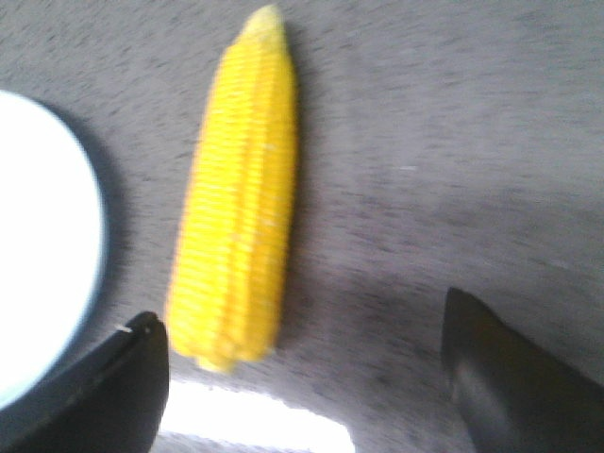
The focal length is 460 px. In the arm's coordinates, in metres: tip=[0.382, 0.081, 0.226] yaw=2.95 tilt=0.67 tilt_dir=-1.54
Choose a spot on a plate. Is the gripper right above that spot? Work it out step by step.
Plate: at (53, 231)
Spot straight below the gripper: (350, 348)
Gap right in the image ~ -0.155 m
Gap up in the image ~ 0.063 m
Image right, in the arm's axes = (cos(yaw), sin(yaw)) = (cos(2.95), sin(2.95)) = (-0.982, 0.190)
Image up, in the arm's axes = (-sin(yaw), cos(yaw)) = (-0.190, -0.982)
Move = gap right * image right + gap up * image up = -0.155 * (-0.982, 0.190) + 0.063 * (-0.190, -0.982) = (0.140, -0.091) m
Target = tip + move = (0.382, 0.081) + (0.140, -0.091) = (0.522, -0.010) m
Length of the move = sqrt(0.140**2 + (-0.091)**2) = 0.167 m
Lined up (within 0.02 m)? 0.167 >= 0.02, so no
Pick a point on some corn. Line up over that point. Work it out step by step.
Corn: at (223, 307)
Spot straight below the gripper: (350, 348)
Gap right in the image ~ -0.046 m
Gap up in the image ~ 0.016 m
Image right, in the arm's axes = (cos(yaw), sin(yaw)) = (cos(2.95), sin(2.95)) = (-0.982, 0.190)
Image up, in the arm's axes = (-sin(yaw), cos(yaw)) = (-0.190, -0.982)
Move = gap right * image right + gap up * image up = -0.046 * (-0.982, 0.190) + 0.016 * (-0.190, -0.982) = (0.042, -0.024) m
Target = tip + move = (0.382, 0.081) + (0.042, -0.024) = (0.424, 0.057) m
Length of the move = sqrt(0.042**2 + (-0.024)**2) = 0.048 m
Lined up before moving (within 0.02 m)? 0.048 >= 0.02, so no
